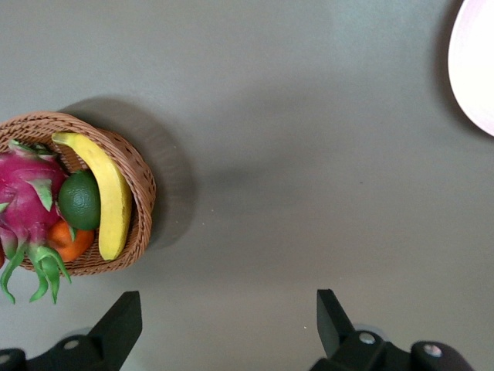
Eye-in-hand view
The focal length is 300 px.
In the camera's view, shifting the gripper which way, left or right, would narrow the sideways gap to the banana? left
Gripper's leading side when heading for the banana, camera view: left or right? left
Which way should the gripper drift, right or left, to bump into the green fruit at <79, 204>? left
